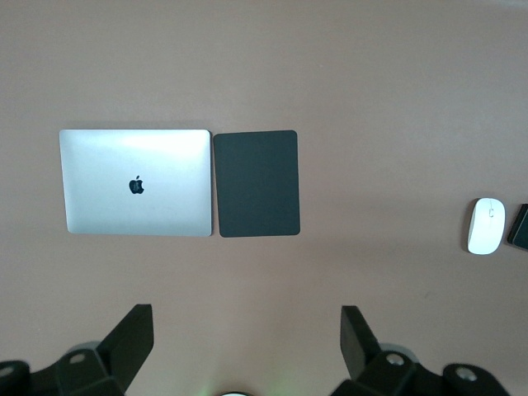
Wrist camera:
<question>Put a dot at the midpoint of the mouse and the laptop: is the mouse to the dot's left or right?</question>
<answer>right</answer>
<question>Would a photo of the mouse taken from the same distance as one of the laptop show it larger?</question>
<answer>no</answer>
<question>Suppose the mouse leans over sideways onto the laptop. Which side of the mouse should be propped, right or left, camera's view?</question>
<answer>left</answer>
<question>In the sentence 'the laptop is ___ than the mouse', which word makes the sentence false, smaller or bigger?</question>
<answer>smaller</answer>
